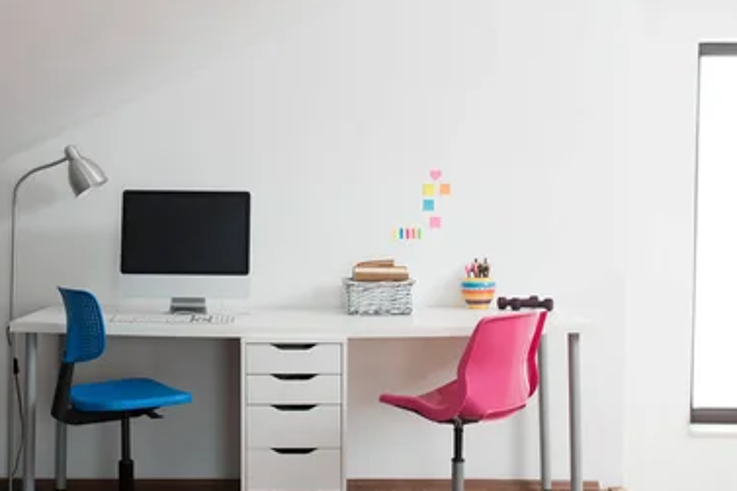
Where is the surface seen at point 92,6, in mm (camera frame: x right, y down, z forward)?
(-723, -627, 2981)

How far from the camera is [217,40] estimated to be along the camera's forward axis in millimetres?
4247

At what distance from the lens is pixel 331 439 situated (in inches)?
154

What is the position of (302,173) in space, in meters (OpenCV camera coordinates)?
(-0.26, -0.29, 4.57)

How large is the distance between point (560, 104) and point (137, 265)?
1.77m

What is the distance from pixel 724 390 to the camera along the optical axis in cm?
539

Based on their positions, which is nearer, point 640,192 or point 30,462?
point 30,462

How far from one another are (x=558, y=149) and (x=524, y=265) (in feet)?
1.56

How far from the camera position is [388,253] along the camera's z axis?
4.59m

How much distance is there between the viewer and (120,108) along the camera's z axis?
14.7 ft

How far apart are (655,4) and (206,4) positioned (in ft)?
7.59

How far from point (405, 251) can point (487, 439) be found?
2.70 ft

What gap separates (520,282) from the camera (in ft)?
15.2

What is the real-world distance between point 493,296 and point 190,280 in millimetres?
1190

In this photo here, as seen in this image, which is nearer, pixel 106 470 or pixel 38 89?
pixel 38 89

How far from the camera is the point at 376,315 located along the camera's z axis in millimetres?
4294

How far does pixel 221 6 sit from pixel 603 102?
166 centimetres

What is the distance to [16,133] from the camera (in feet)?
13.4

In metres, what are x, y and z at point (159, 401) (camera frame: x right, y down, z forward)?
(-0.68, 0.51, 3.75)

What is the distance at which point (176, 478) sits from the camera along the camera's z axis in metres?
4.58

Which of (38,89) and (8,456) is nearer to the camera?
(38,89)
